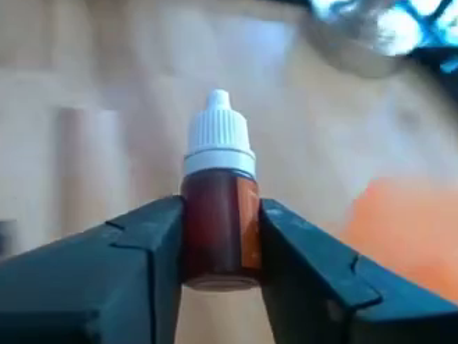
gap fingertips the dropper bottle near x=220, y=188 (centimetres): 1.2
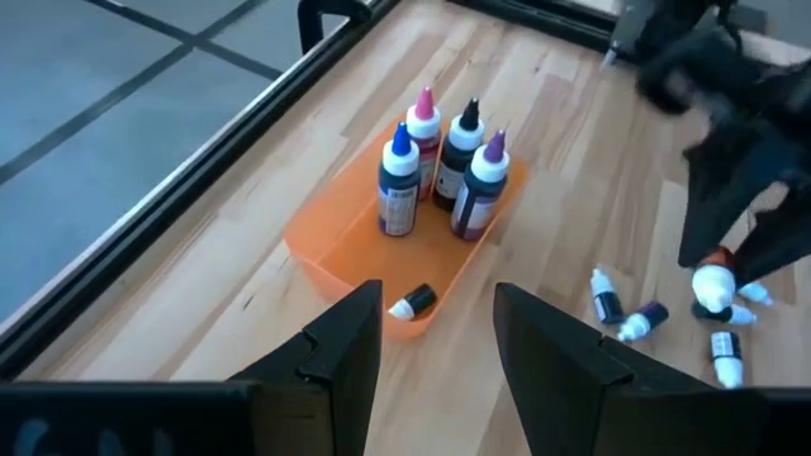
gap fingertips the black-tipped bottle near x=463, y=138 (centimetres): 23.7
